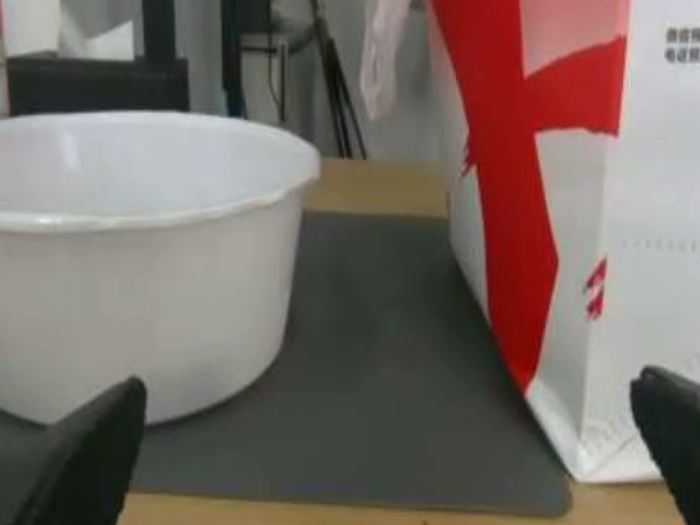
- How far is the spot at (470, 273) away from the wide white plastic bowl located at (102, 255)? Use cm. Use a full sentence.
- The spot at (470, 273) and the wide white plastic bowl located at (102, 255) are 21.9 cm apart.
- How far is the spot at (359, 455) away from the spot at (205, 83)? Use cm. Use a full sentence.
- The spot at (359, 455) and the spot at (205, 83) are 120.3 cm apart.
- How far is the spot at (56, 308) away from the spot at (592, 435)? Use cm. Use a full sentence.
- The spot at (56, 308) and the spot at (592, 435) are 25.5 cm apart.
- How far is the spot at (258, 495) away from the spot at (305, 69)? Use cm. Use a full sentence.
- The spot at (258, 495) and the spot at (305, 69) are 238.7 cm apart.
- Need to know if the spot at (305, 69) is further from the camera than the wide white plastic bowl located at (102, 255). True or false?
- True.
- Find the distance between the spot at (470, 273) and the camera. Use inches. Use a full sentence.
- The z-distance from the camera to the spot at (470, 273) is 15.0 in.
